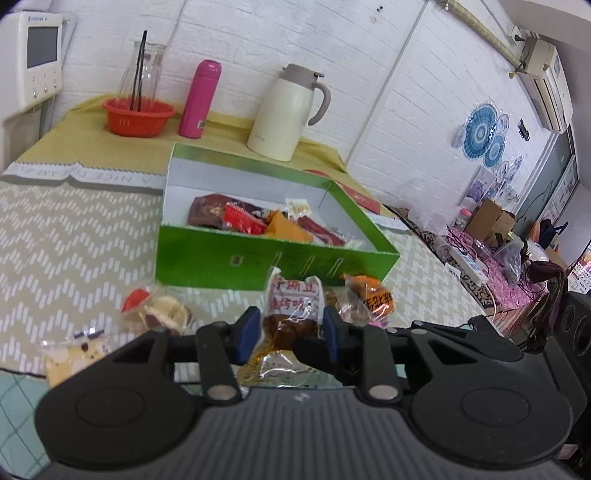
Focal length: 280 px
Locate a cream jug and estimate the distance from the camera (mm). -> (284,115), 638 millimetres
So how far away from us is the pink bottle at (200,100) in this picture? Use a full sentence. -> Looking through the camera, the pink bottle at (200,100) is about 554 millimetres away.
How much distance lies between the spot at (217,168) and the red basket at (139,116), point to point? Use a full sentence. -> The straight-line distance between the spot at (217,168) and the red basket at (139,116) is 255 millimetres.
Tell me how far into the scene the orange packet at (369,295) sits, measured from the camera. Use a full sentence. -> From the viewpoint of this photo, the orange packet at (369,295) is 295 millimetres away.
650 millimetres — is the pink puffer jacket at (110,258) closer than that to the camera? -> I can't see the pink puffer jacket here.
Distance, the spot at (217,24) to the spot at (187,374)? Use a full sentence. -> The Euclidean distance from the spot at (217,24) to the spot at (187,374) measures 749 millimetres.
